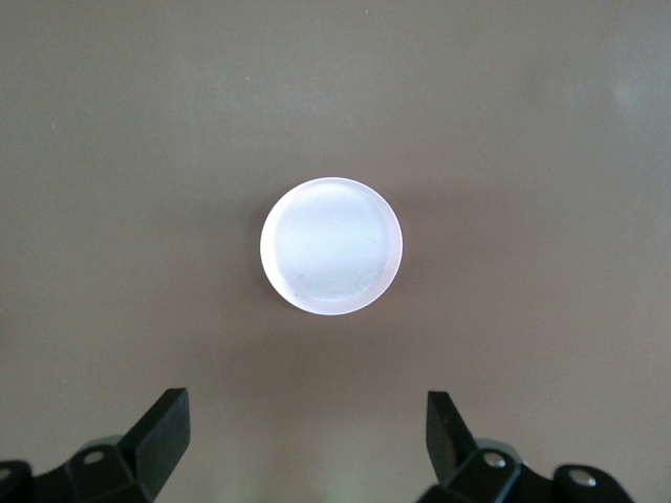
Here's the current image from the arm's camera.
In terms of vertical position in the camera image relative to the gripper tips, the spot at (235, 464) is further down.
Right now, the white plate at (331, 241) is 38.5 cm from the gripper tips.
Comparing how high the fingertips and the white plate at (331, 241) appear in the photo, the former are lower.
